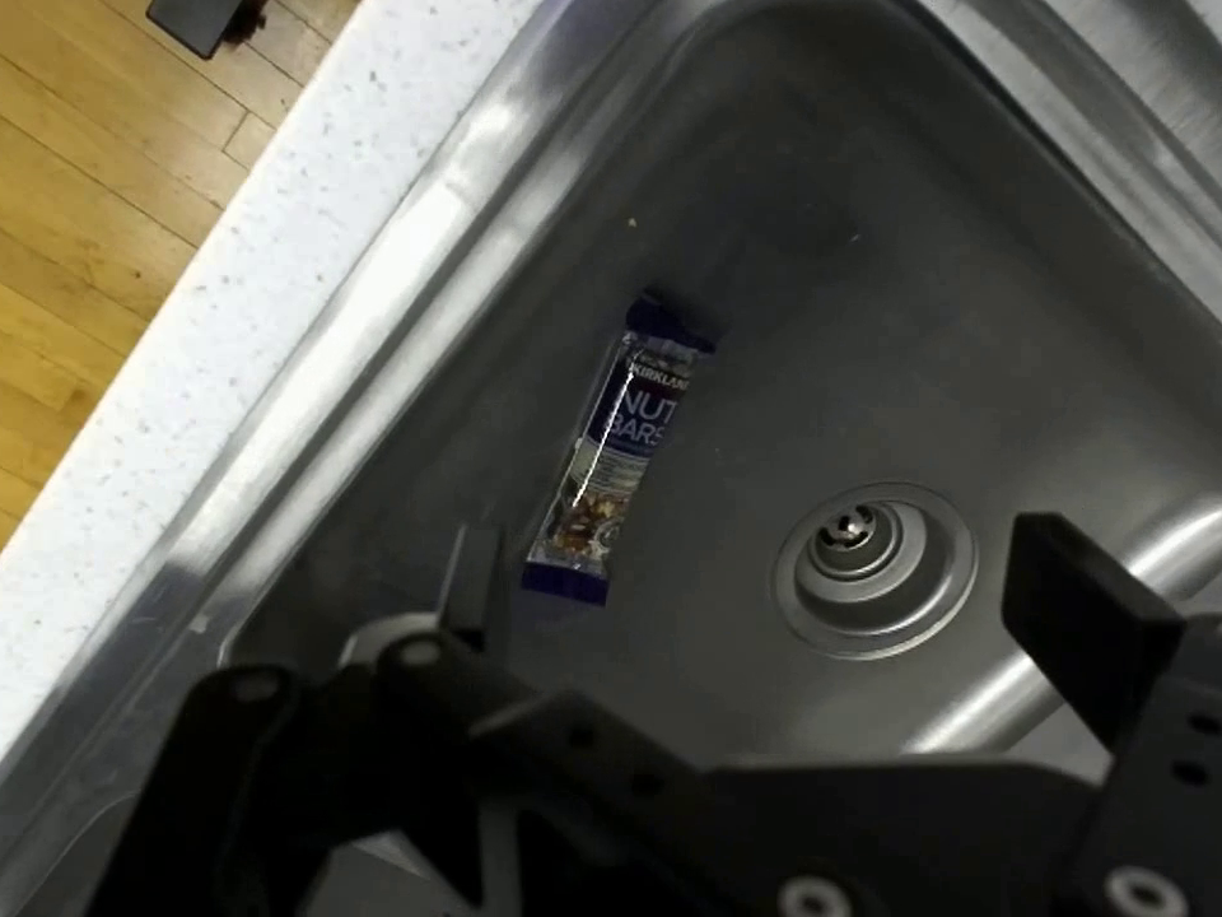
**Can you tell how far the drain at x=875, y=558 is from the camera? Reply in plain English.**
Along the camera's viewing axis, the drain at x=875, y=558 is 21.2 inches out.

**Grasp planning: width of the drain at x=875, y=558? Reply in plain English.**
The physical width of the drain at x=875, y=558 comes out to 4.4 inches.

